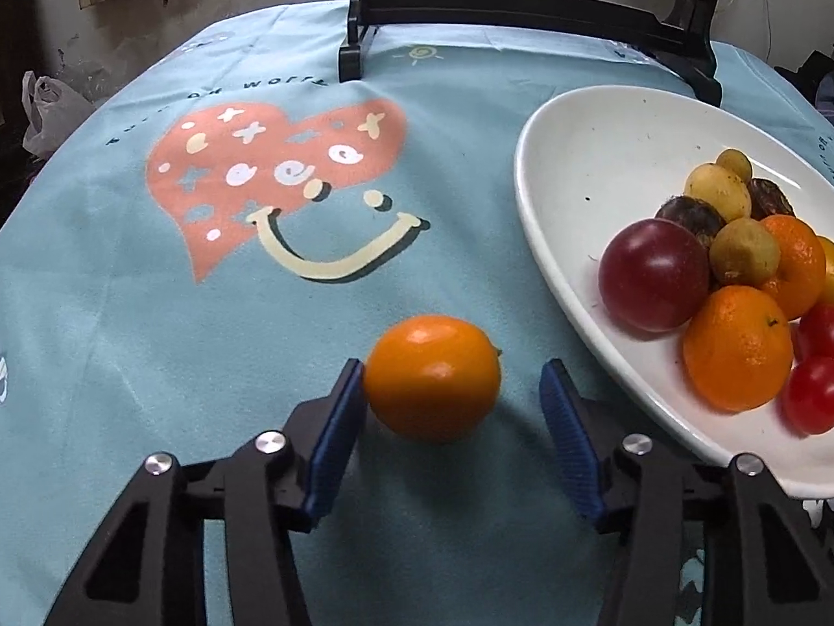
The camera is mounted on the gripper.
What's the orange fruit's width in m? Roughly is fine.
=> 0.04
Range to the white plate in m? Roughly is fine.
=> 0.20
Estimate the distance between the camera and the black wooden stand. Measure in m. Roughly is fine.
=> 0.31
